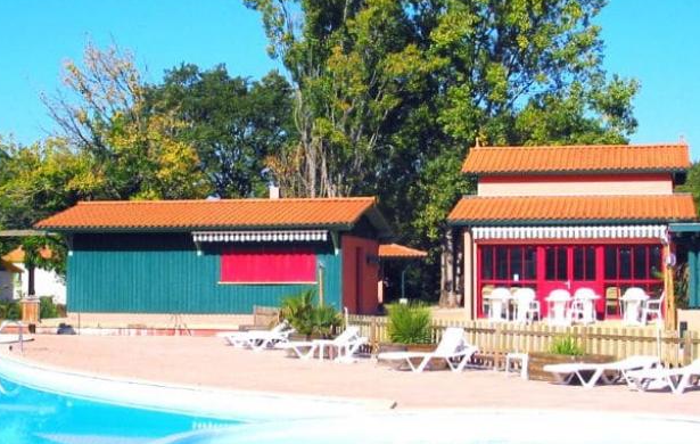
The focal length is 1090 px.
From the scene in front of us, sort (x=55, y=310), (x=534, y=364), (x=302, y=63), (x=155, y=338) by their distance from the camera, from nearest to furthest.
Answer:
1. (x=534, y=364)
2. (x=155, y=338)
3. (x=55, y=310)
4. (x=302, y=63)

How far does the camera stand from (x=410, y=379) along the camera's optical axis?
624 inches

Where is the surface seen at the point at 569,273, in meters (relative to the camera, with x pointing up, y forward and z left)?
(-1.26, 26.60, -5.35)

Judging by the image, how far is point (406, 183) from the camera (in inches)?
1680

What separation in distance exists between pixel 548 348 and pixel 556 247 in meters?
10.3

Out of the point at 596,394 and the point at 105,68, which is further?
the point at 105,68

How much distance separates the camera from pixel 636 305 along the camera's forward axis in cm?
2392

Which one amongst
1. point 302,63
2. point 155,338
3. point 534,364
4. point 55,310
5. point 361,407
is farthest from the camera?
point 302,63

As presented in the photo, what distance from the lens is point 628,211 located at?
86.6 feet

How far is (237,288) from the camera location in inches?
1092

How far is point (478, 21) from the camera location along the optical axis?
38165 millimetres

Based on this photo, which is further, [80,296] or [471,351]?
[80,296]

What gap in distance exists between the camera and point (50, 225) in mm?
28168

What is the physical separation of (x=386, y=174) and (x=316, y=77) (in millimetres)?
7347

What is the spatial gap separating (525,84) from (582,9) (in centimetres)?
325

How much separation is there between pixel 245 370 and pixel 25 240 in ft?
55.6

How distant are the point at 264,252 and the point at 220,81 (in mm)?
32118

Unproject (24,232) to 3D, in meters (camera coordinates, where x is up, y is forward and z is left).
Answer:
(-0.32, 32.04, 9.64)

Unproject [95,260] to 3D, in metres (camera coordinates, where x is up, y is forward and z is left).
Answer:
(-1.00, 28.51, 6.71)

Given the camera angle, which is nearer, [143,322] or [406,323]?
[406,323]

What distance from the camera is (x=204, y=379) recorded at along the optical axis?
1582 cm

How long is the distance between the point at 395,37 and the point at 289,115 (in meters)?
17.5

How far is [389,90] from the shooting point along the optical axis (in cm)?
3619
